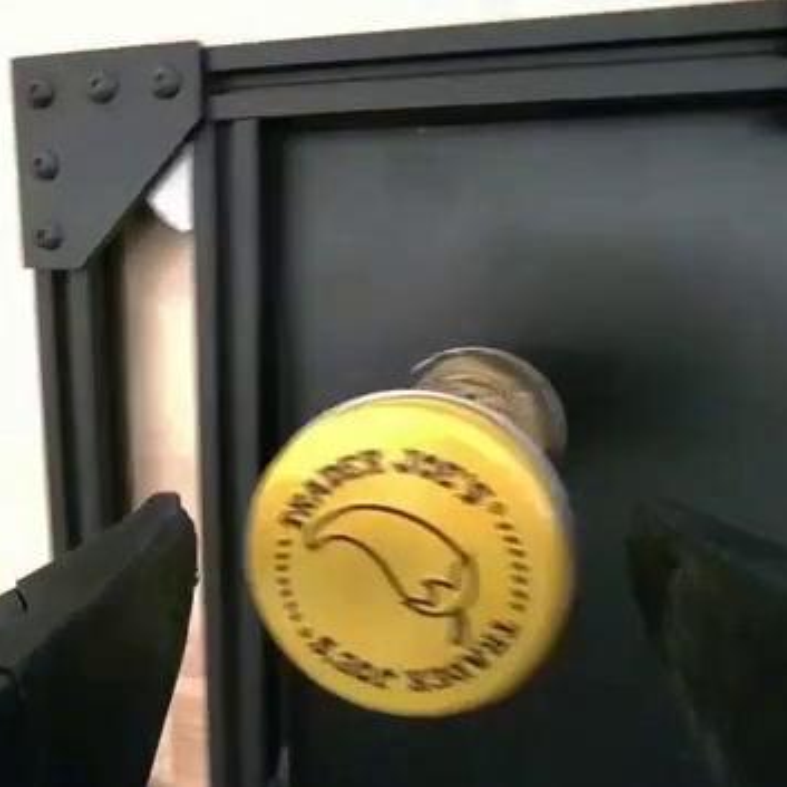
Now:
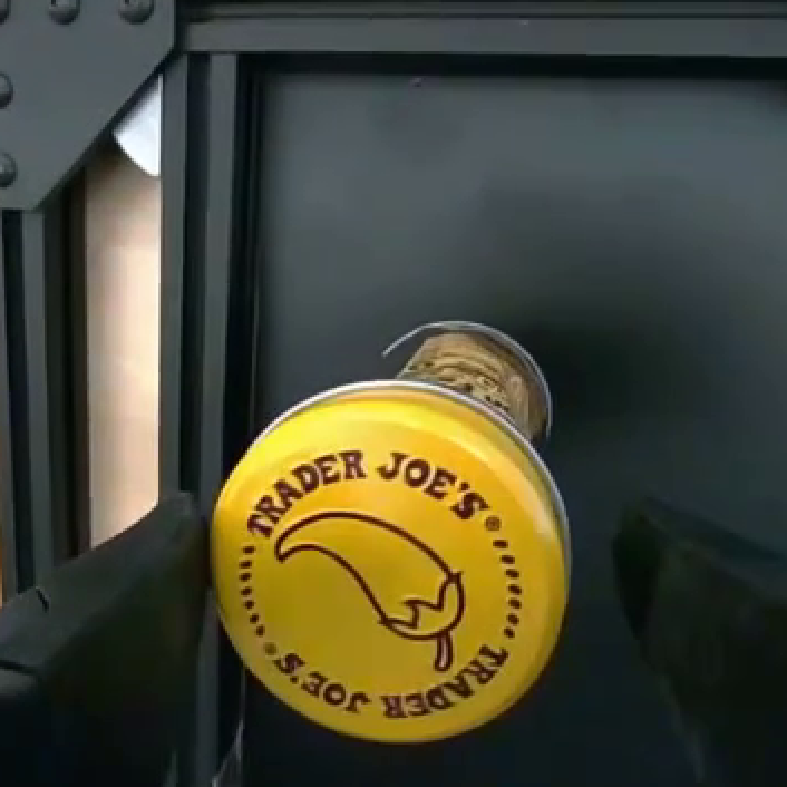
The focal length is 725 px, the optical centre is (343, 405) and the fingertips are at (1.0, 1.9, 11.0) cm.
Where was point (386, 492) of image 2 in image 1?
[403, 484]
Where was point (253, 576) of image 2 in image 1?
[289, 566]
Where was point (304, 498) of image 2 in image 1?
[331, 493]
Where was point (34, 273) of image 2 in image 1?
[81, 326]
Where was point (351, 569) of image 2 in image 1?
[374, 555]
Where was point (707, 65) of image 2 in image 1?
[686, 101]
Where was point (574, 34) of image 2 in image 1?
[562, 83]
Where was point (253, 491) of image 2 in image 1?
[284, 490]
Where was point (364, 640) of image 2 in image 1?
[389, 620]
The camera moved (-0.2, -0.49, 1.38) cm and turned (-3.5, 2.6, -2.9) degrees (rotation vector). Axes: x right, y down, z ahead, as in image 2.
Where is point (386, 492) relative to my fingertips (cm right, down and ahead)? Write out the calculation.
In image 1: (403, 484)
Lens distortion: small
Corrected for the turn = (403, 484) rotated by (3.5, -2.6, 2.9) degrees = (367, 441)
Parallax in y = 441 - 492 = -51 px
Pixels from centre = 441 - 405 = 36 px
Depth = (focal length × move down - pixels from centre × move ahead) / parallax = (725 × (-0.49) - 36 × 1.38) / (-51) = (-355.25 - 49.68) / (-51) = -404.93 / (-51) = 7.9 cm
Right of the camera = (x - centre x) × depth / focal length = (386 - 343) × 7.9 / 725 = 0.5 cm
Down from the camera = (y - centre y) × depth / focal length = (492 - 405) × 7.9 / 725 = 0.9 cm
Offset = (right, down, depth) - fingertips = (0.5, 0.9, 7.9) - (1.0, 1.9, 11.0) = (-0.5, -1.0, -3.1) cm
Between the fingers? no
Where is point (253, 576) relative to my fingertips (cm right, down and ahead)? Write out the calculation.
In image 1: (289, 566)
Lens distortion: small
Corrected for the turn = (289, 566) rotated by (3.5, -2.6, 2.9) degrees = (250, 517)
Parallax in y = 517 - 576 = -59 px
Pixels from centre = 517 - 405 = 112 px
Depth = (focal length × move down - pixels from centre × move ahead) / parallax = (725 × (-0.49) - 112 × 1.38) / (-59) = (-355.25 - 154.56) / (-59) = -509.81 / (-59) = 8.6 cm
Right of the camera = (x - centre x) × depth / focal length = (253 - 343) × 8.6 / 725 = -1.1 cm
Down from the camera = (y - centre y) × depth / focal length = (576 - 405) × 8.6 / 725 = 2.0 cm
Offset = (right, down, depth) - fingertips = (-1.1, 2.0, 8.6) - (1.0, 1.9, 11.0) = (-2.1, 0.1, -2.4) cm
Between the fingers? maybe
